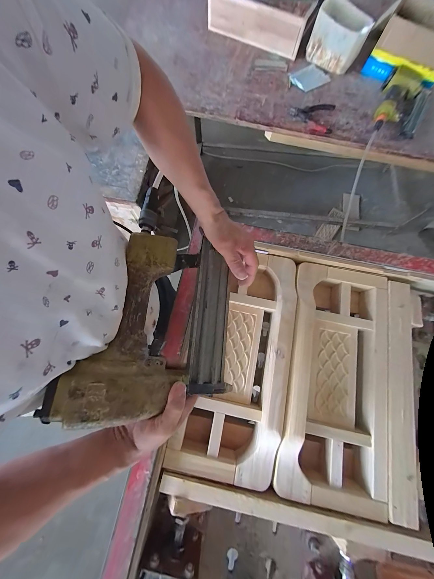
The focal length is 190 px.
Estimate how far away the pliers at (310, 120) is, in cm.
67.8
